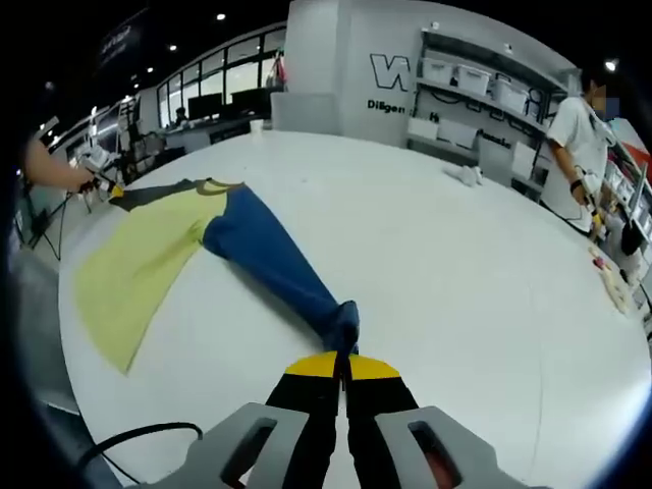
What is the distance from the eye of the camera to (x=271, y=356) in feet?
0.570

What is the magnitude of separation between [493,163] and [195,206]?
6.238 feet

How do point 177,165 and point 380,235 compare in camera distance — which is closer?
point 380,235

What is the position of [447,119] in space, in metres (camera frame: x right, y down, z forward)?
(1.047, -1.301, 1.578)

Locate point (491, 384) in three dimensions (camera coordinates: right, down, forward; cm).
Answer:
(15.8, 13.4, 15.0)

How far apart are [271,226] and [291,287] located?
134 mm

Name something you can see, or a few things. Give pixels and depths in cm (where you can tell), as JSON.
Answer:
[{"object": "blue sleeve", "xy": [275, 260], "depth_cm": 25.3}, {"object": "black cable", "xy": [122, 439]}]

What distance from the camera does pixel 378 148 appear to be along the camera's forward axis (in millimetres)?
797

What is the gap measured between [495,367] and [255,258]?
1.014 feet

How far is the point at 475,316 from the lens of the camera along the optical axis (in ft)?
0.714

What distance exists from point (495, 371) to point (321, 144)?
0.867 m

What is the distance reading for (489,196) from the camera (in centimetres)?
55.1

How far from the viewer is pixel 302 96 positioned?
3.471ft

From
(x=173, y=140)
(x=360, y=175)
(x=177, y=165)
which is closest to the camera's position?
(x=360, y=175)

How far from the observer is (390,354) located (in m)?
0.184

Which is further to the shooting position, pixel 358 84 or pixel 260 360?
pixel 358 84

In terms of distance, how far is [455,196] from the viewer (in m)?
0.491

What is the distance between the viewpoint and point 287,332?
0.636ft
